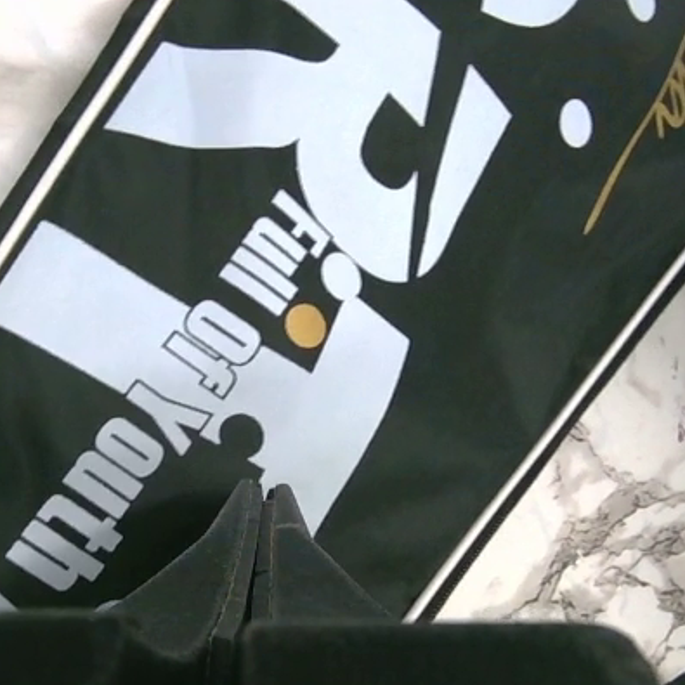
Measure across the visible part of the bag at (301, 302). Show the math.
Physical size ≈ 17.7 cm
Endpoints: (49, 139), (540, 457)
Size in the image = sqrt((540 - 49)^2 + (457 - 139)^2) = 585 px
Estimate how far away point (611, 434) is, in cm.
28.3
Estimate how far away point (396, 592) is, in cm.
20.4
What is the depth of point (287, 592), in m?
0.087
